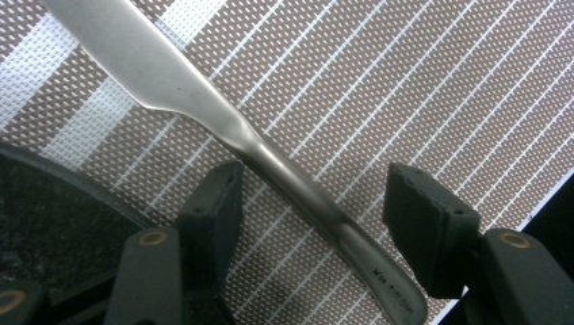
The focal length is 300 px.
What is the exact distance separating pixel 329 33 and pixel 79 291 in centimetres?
10.5

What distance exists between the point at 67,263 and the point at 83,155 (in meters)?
0.034

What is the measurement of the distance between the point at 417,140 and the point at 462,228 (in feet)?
0.204

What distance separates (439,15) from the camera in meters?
0.114

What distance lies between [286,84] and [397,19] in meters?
0.050

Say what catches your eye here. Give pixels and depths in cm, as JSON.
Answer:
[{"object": "handle", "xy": [305, 203], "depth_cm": 11.0}, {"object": "blade", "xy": [136, 61], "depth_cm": 9.6}, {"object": "placemat", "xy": [418, 81], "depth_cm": 11.8}]

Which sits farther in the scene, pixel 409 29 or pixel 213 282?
pixel 409 29

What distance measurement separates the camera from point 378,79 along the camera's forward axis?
11.4cm

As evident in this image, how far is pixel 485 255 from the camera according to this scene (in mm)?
62

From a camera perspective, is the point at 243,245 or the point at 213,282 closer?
the point at 213,282

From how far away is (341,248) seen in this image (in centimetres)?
11.6

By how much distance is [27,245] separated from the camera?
0.277 ft

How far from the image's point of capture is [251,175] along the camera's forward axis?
109mm

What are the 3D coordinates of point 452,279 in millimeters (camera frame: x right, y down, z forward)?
(40, 28, 71)

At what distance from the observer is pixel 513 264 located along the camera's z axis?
5.6 centimetres

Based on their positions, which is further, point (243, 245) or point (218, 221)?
point (243, 245)

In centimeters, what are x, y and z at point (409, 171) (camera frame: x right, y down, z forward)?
(3.7, 0.3, 8.9)

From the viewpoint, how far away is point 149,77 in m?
0.097
